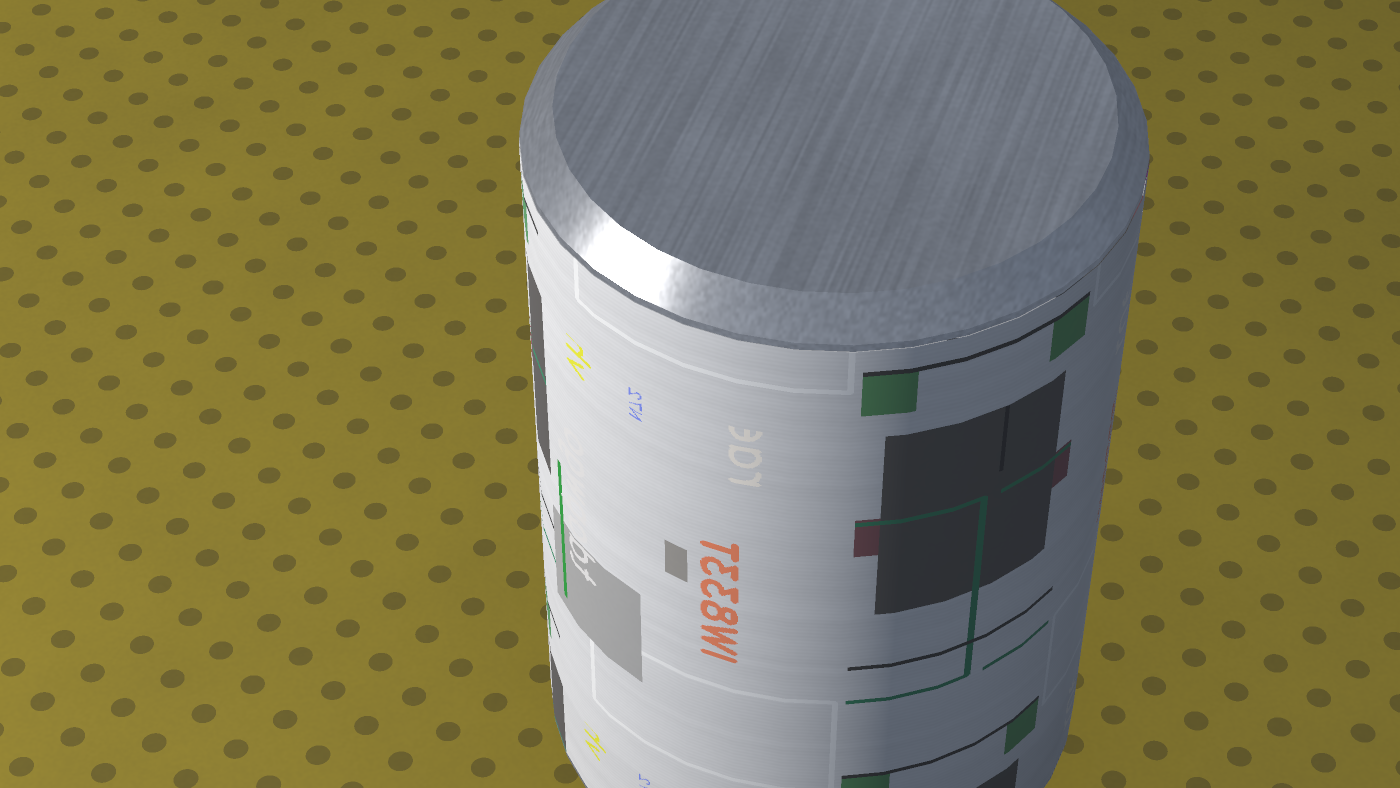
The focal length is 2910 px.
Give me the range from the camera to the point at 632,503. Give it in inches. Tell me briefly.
Roughly 13.7 in from the viewpoint.

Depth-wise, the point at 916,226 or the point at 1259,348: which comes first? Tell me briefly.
That's the point at 916,226.

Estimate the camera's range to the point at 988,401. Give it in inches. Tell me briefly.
Roughly 12.9 in.

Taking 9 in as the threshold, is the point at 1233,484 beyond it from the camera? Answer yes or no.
Yes.

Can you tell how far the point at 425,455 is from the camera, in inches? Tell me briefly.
Approximately 17.8 in.

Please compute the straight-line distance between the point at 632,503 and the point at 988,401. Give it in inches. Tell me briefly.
They're about 1.8 in apart.

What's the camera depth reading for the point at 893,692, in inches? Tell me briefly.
Around 14.2 in.

